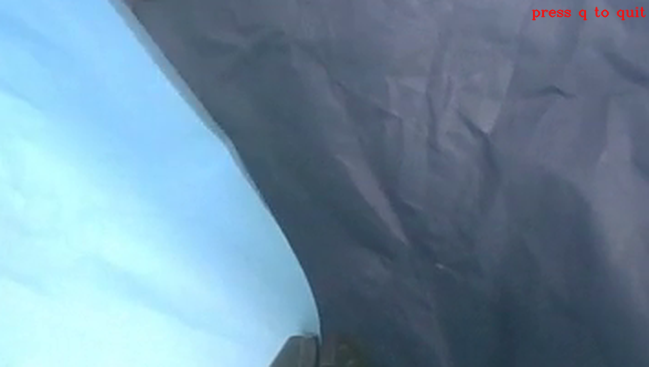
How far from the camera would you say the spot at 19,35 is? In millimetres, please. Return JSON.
{"result_mm": 152}
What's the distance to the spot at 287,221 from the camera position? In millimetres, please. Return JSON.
{"result_mm": 225}
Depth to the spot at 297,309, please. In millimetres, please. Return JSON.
{"result_mm": 152}
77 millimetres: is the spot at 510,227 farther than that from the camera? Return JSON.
{"result": true}
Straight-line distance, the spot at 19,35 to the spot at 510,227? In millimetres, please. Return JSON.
{"result_mm": 117}
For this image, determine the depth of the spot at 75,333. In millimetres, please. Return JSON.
{"result_mm": 177}
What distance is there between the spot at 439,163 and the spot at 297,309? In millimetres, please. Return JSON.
{"result_mm": 65}
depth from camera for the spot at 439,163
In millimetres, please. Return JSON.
{"result_mm": 199}
